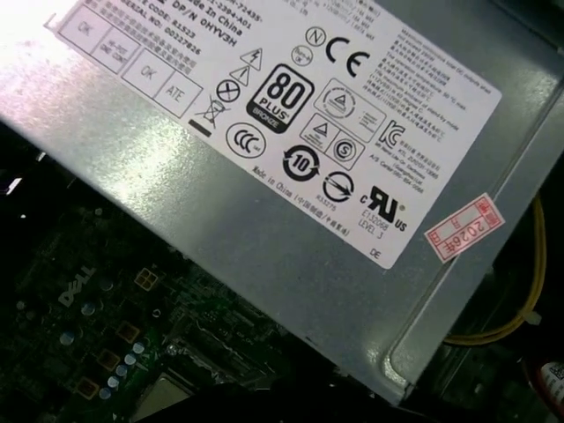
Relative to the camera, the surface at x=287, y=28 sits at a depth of 2.7 in.
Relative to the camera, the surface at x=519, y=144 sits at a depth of 2.7 in.
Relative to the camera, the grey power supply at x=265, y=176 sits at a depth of 2.6 in.
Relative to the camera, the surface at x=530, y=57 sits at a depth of 2.8 in.
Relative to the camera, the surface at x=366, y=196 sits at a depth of 2.6 in.
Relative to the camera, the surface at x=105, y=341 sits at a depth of 7.7 in.
